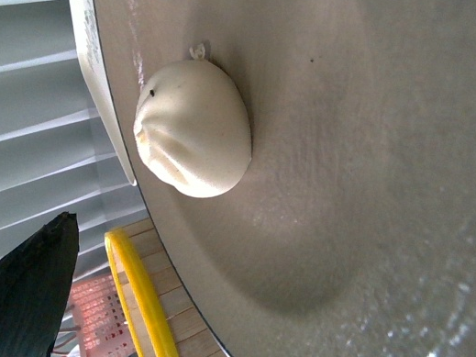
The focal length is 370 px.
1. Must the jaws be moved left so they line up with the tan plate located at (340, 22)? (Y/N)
N
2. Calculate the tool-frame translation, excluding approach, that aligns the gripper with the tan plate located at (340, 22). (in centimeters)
right by 2.7 and up by 5.2
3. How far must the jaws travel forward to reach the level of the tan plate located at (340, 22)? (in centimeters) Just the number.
0.9
